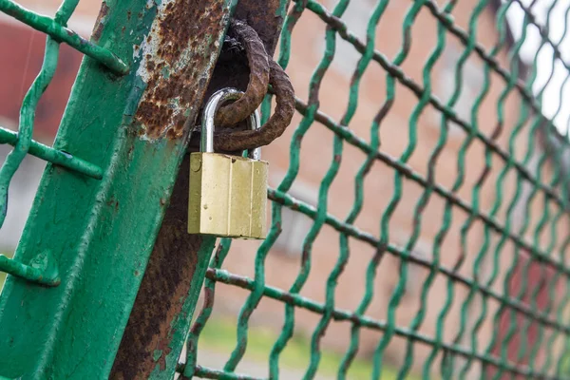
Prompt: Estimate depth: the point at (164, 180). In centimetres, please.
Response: 52.9

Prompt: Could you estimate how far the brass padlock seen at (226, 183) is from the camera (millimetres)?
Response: 503

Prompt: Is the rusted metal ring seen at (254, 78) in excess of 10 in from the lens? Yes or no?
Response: yes

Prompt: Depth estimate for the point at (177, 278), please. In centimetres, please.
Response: 54.1

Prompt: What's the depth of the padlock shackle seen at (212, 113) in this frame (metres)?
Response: 0.522

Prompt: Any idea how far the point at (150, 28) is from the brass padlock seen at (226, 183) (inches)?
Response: 3.6

